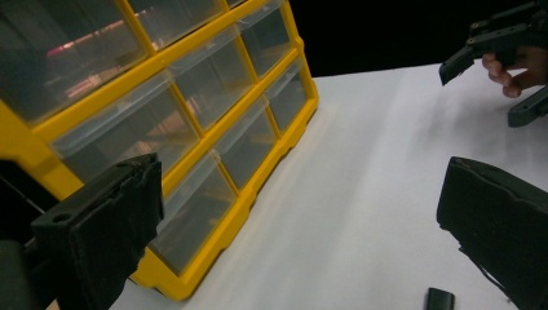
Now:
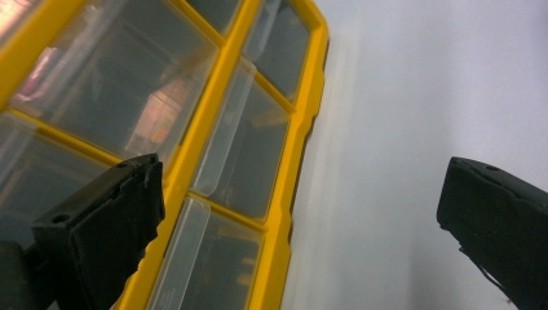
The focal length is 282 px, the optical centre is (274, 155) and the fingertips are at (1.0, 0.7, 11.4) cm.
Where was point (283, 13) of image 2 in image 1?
[294, 82]
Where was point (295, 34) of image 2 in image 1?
[297, 97]
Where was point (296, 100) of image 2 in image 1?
[284, 133]
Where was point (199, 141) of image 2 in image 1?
[227, 125]
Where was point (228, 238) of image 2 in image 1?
[210, 197]
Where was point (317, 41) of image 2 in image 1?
[308, 106]
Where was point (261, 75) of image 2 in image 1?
[270, 109]
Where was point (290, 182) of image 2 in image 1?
[262, 177]
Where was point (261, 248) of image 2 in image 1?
[231, 206]
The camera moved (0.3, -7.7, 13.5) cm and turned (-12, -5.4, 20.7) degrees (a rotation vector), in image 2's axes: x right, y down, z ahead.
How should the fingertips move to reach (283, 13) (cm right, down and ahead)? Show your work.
Same point in image 1: (294, 82)
Lens distortion: small
With the camera's turn undone = (294, 82) rotated by (12, 5.4, -20.7) degrees = (282, 7)
Shift in y = 7 − 13 = -6 px, too small to triangulate
Estimated depth ≈ 29.1 cm
Right of the camera ≈ 1.0 cm
Down from the camera ≈ -14.8 cm
From the fingertips = (right, down, depth) − fingertips = (1.0, -14.8, 29.1) − (1.0, 0.7, 11.4) = (0.0, -15.5, 17.7) cm
Between the fingers? no
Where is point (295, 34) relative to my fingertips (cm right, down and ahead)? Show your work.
Same point in image 1: (297, 97)
Lens distortion: small, but the parallax is too slight for a reliable depth
Estimated depth ≈ 30.3 cm
Right of the camera = (x − centre x) × depth ÷ focal length = (295 − 274) × 30.3 ÷ 282 = 2.3 cm
Down from the camera = (y − centre y) × depth ÷ focal length = (34 − 155) × 30.3 ÷ 282 = -13.0 cm
From the fingertips = (right, down, depth) − fingertips = (2.3, -13.0, 30.3) − (1.0, 0.7, 11.4) = (1.3, -13.7, 18.9) cm
Between the fingers? no
